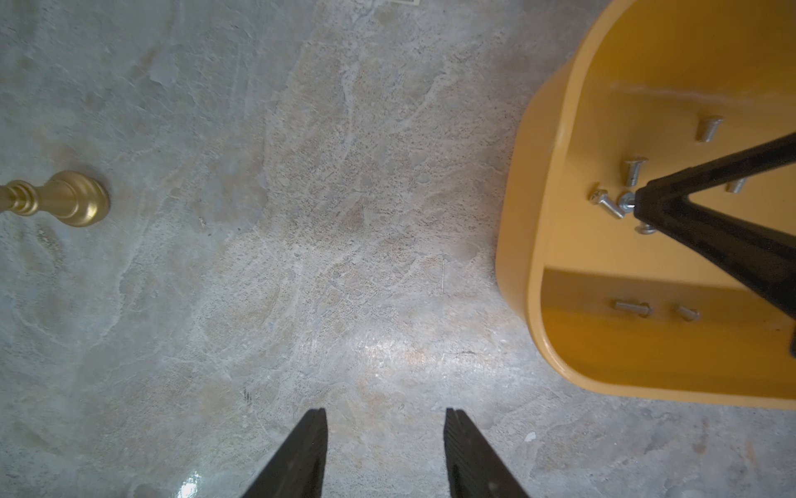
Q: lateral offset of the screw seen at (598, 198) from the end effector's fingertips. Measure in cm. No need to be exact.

right: 13 cm

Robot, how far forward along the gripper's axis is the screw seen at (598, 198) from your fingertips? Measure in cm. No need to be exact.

10 cm

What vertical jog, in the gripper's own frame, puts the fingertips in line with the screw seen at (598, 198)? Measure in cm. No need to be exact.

up: 4 cm

